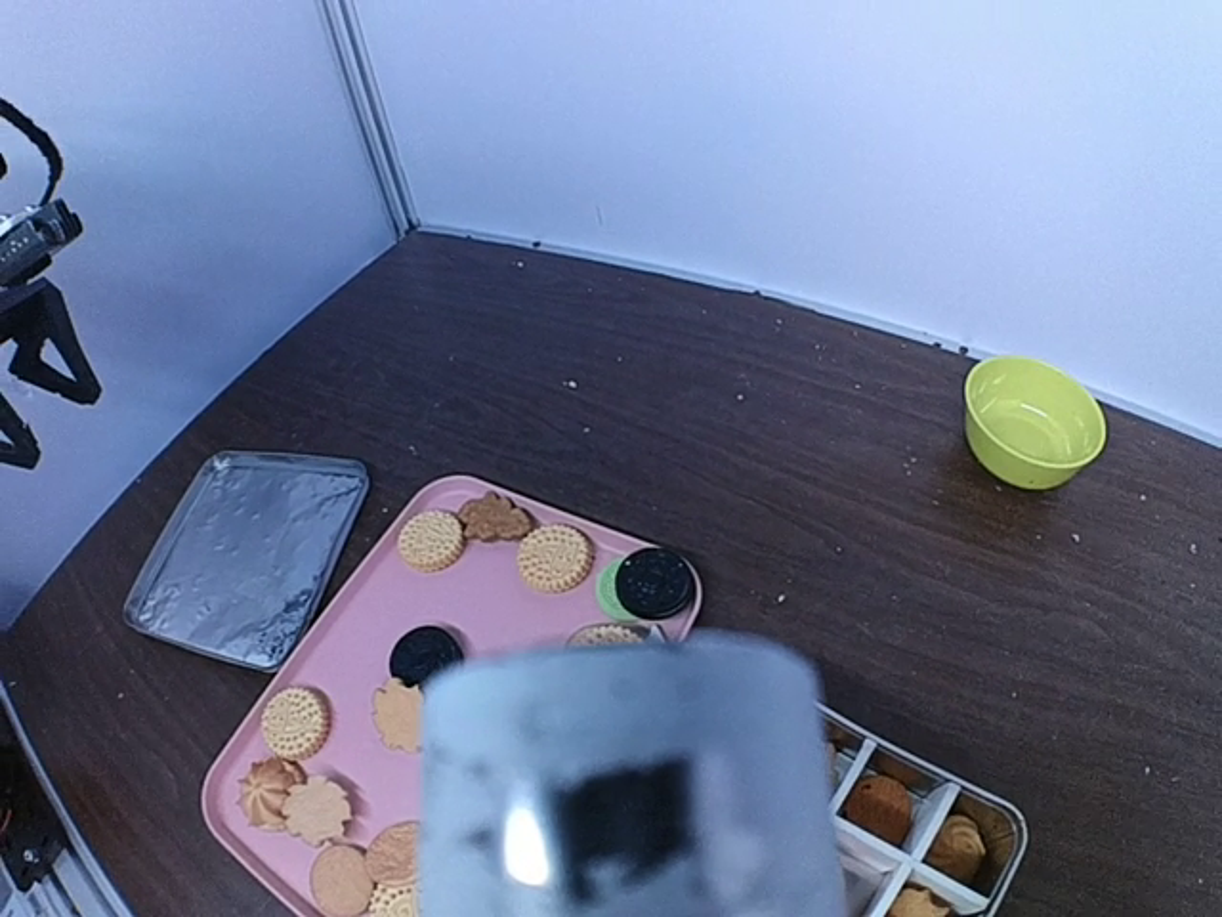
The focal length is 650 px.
Q1. 100 millimeters: is the tan cookie at (554, 554) wider than that? Return JSON.
A1. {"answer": false}

Q2. Roughly how far is the square foil tray at (239, 564) from the pink tray at (482, 600) in the actual scene? (in millimeters) Return JSON.
A2. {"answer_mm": 212}

Q3. I want to know how far the tan cookie at (554, 554) is from the camera. (in millimeters) Return JSON.
A3. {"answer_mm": 409}

